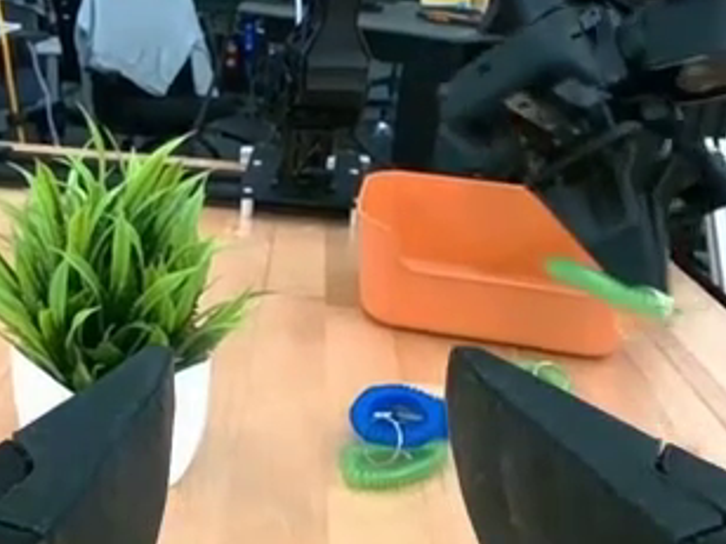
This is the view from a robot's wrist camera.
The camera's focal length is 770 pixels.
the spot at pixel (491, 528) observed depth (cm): 9.5
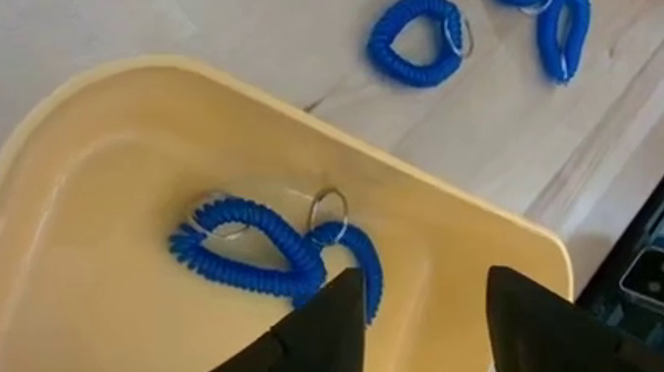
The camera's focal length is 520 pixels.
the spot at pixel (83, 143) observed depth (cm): 18.2
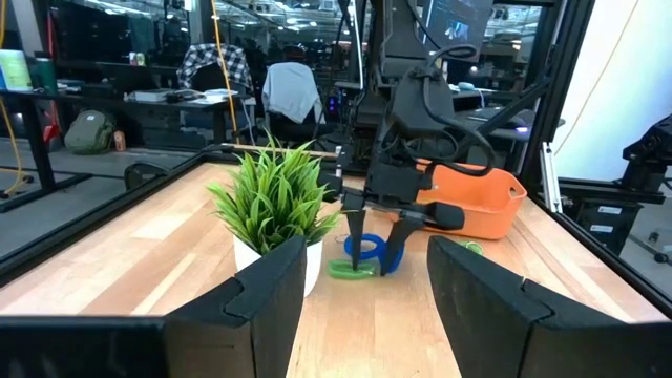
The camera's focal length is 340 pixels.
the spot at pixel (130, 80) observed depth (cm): 244.0
